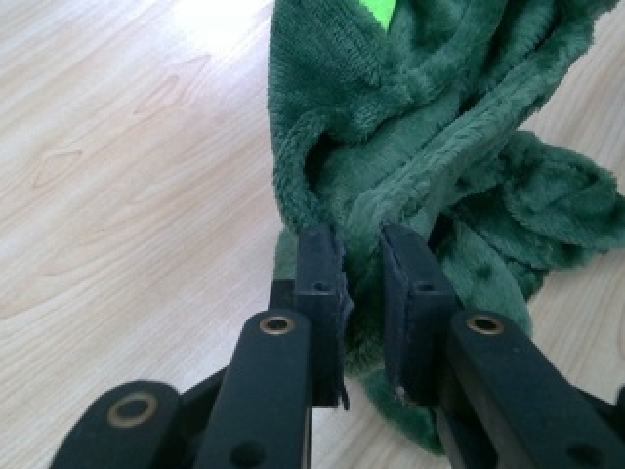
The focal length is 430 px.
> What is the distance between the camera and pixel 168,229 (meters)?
0.218 meters.
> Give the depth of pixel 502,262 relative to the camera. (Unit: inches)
6.7 inches.
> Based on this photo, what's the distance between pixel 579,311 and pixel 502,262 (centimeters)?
5.4 centimeters.
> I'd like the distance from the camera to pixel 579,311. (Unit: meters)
0.191 meters.
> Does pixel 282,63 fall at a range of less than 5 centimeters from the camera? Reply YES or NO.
NO.
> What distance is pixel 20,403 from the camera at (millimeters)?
184 millimeters.
